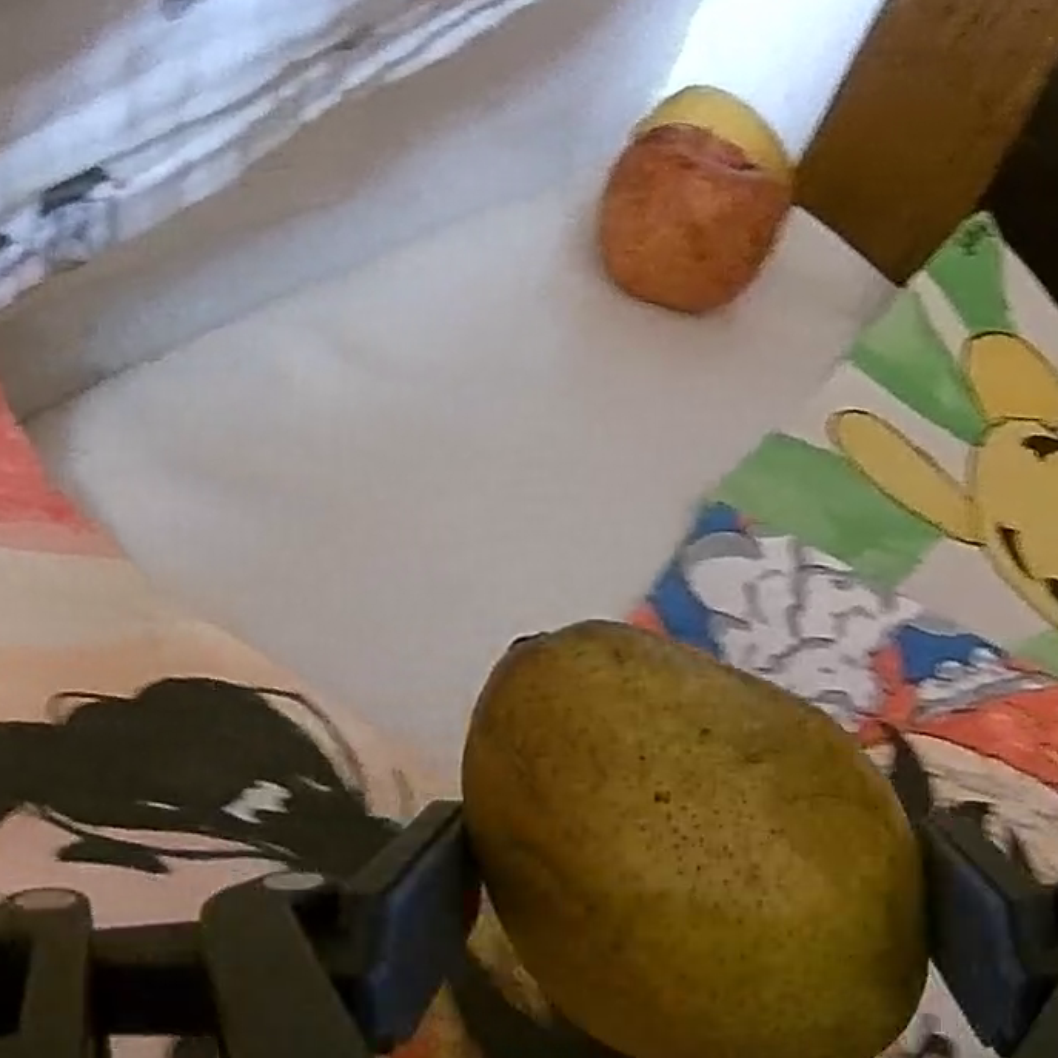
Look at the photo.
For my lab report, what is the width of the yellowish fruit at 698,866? 6.0 cm
